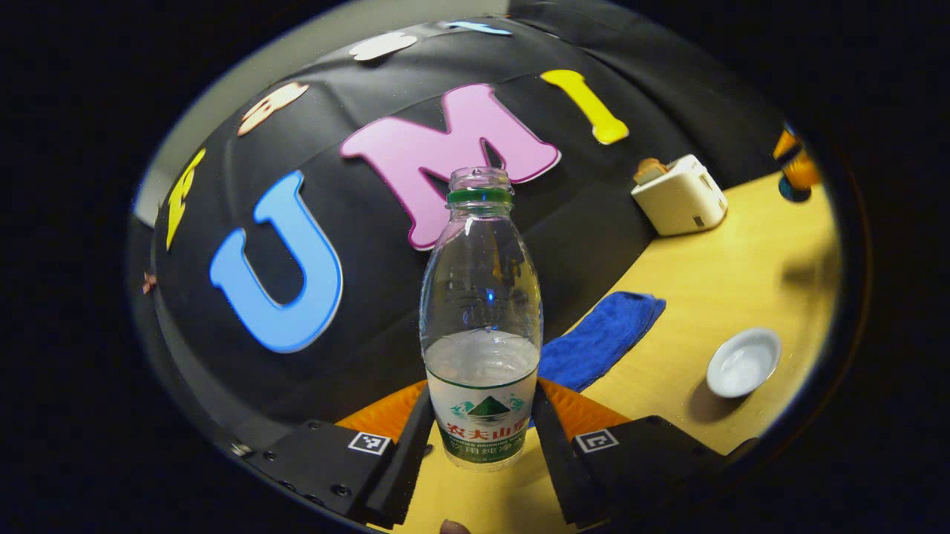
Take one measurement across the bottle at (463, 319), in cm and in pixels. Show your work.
Physical span ≈ 5.7 cm
Endpoints: (419, 319), (542, 319)
Span in pixels = 542 - 419 = 123 px
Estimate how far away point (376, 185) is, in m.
0.347
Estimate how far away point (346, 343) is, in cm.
35.3
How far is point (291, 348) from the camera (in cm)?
32.3
